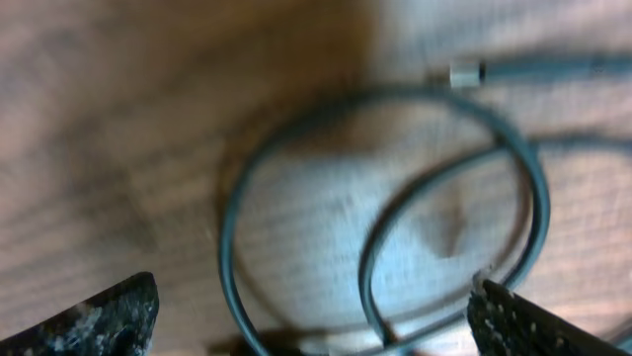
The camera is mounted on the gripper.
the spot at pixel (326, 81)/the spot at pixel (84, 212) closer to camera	spot at pixel (326, 81)
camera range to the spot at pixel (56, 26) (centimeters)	8
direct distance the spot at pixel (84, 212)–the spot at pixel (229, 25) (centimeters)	8
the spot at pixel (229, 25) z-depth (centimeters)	8
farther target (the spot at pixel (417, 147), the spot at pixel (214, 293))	spot at pixel (214, 293)
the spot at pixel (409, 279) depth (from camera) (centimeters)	11
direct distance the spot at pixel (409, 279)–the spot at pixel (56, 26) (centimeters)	12
